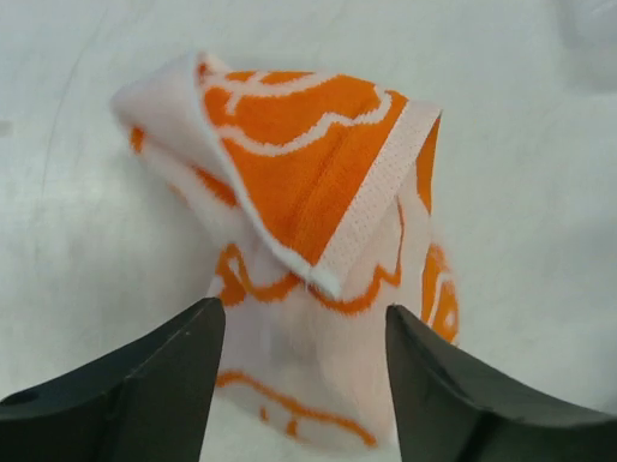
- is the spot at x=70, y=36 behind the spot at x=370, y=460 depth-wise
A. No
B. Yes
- A.
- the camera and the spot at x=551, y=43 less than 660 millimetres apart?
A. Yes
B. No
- A.
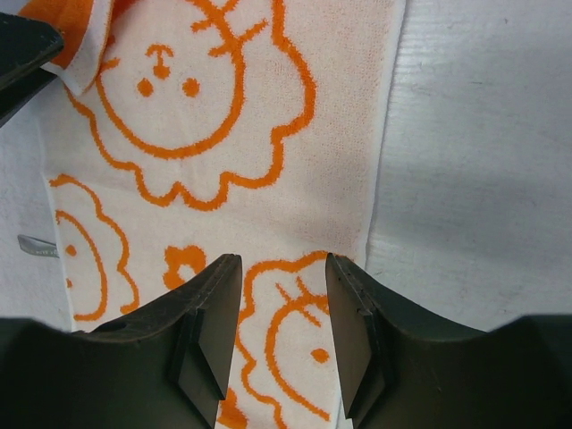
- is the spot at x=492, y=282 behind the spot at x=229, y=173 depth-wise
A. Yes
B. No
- B.
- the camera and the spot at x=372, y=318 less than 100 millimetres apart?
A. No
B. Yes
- B.
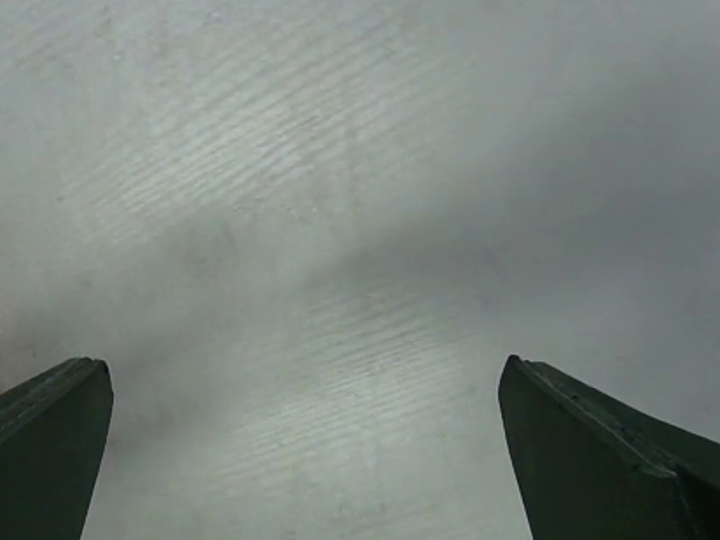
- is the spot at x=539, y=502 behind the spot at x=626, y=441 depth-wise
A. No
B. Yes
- B.
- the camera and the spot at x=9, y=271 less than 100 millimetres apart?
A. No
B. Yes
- A.
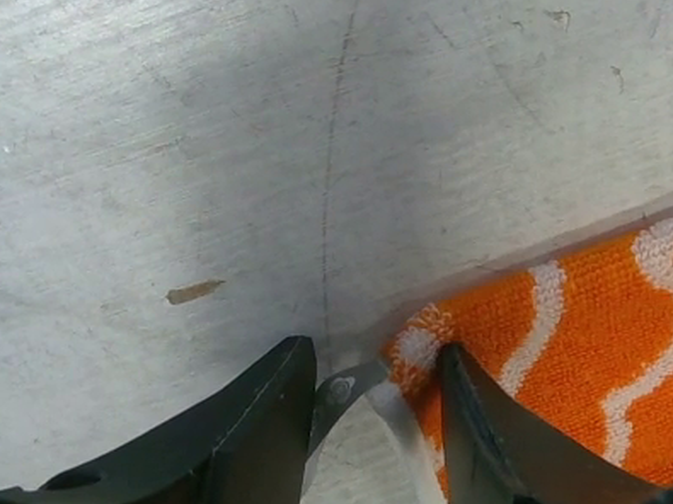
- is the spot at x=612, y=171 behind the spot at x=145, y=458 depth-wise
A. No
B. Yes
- B.
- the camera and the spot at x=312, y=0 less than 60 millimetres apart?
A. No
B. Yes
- A.
